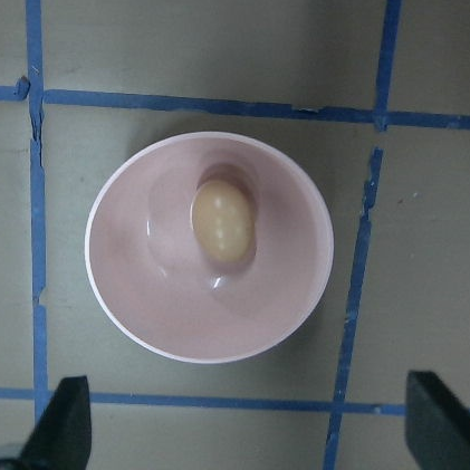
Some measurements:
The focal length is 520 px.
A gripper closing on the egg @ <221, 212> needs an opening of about 0.041 metres.
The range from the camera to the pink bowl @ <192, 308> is 0.365 metres.
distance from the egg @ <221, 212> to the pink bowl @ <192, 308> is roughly 0.077 metres
